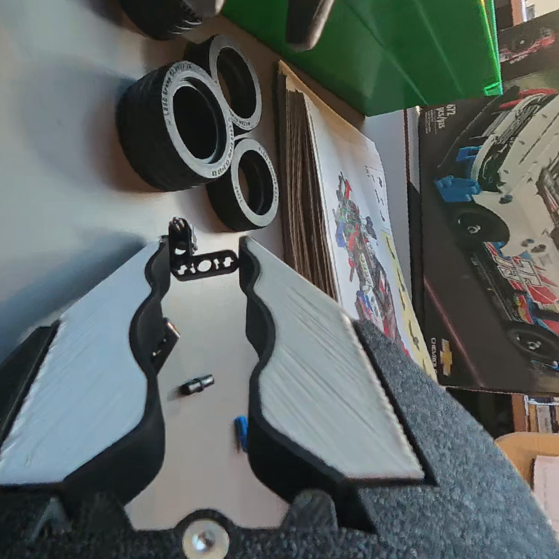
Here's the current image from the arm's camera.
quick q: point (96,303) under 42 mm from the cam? No.
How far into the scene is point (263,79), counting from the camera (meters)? 0.236 m.
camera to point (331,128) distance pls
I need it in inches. 12.0 in.
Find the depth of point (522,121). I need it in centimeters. 55.7 cm.
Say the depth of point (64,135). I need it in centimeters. 11.9 cm.
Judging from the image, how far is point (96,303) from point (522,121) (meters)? 0.602 m.
